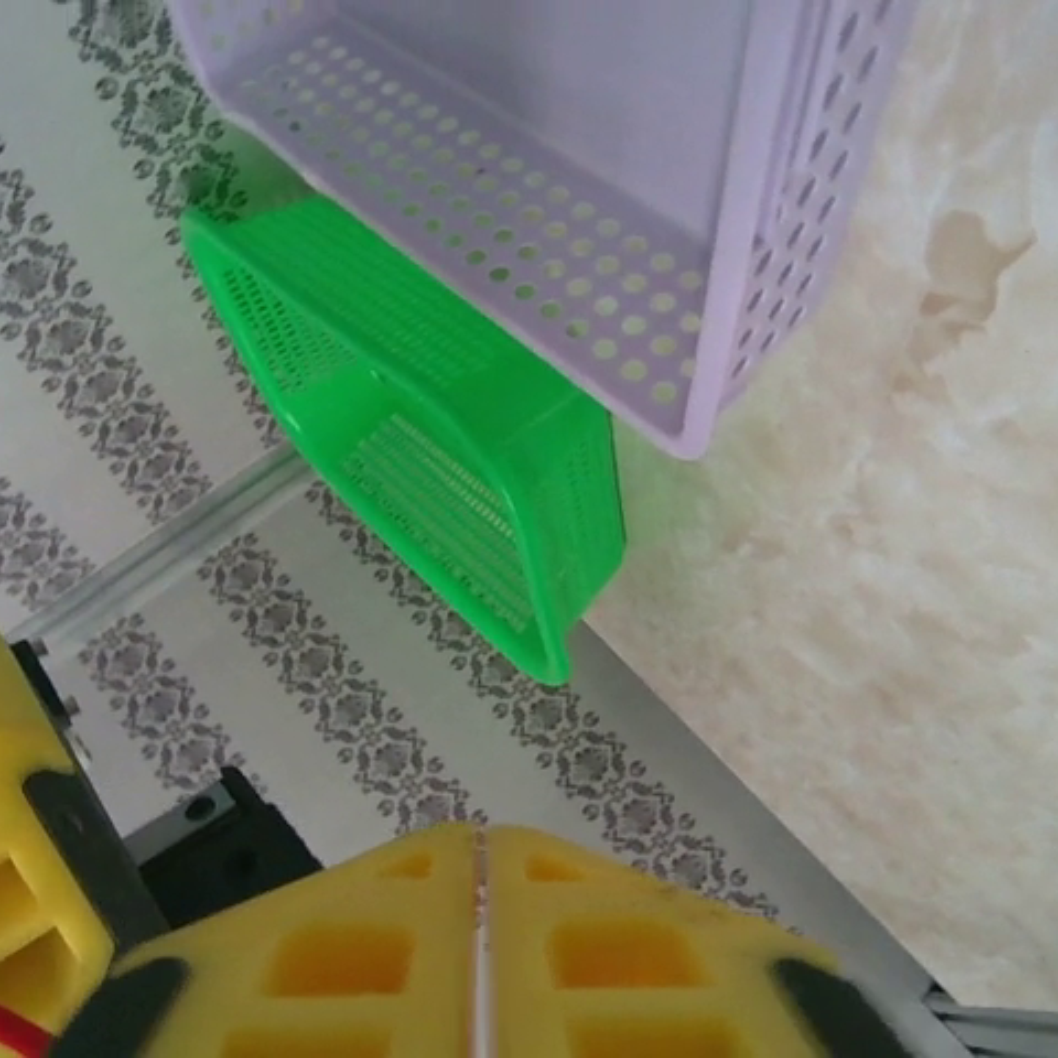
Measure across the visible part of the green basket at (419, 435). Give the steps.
True span ≈ 33.5 cm
Edge pixels: (223, 223), (606, 581)
Apparent span = √((606 - 223)² + (581 - 223)²) = 524 px
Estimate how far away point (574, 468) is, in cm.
47.3
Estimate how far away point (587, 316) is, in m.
0.327
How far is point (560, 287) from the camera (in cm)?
33.6
